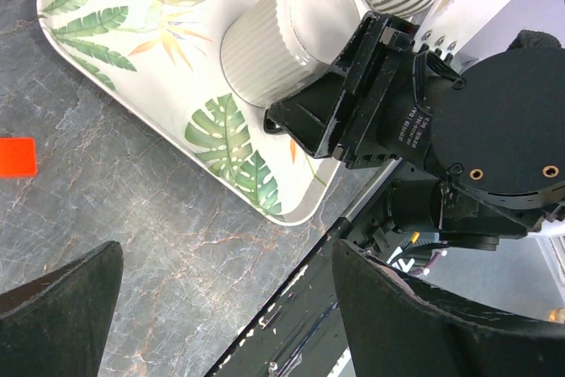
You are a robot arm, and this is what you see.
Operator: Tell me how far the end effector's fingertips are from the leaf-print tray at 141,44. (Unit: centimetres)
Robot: Roughly 23.3 centimeters.
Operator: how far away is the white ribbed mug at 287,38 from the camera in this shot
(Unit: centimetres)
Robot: Roughly 26.8 centimeters.
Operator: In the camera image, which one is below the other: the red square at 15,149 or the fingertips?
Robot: The fingertips.
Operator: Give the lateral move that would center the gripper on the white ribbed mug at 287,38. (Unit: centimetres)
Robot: Right 4.6 centimeters.
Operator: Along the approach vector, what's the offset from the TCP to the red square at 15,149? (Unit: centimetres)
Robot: Roughly 10.4 centimeters.
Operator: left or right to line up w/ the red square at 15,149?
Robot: Left.
